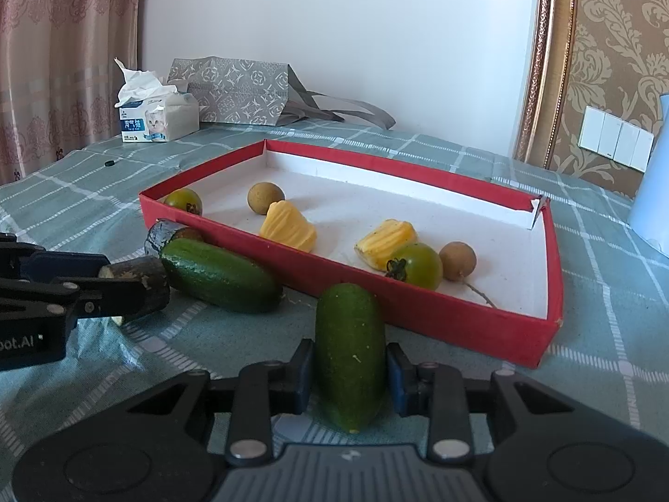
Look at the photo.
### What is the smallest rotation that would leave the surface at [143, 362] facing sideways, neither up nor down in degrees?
90°

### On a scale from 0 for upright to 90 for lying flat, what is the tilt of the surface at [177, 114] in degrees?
2°

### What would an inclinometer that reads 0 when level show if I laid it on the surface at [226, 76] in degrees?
76°

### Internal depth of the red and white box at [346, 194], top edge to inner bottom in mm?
32 millimetres

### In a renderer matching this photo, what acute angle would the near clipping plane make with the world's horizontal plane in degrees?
58°

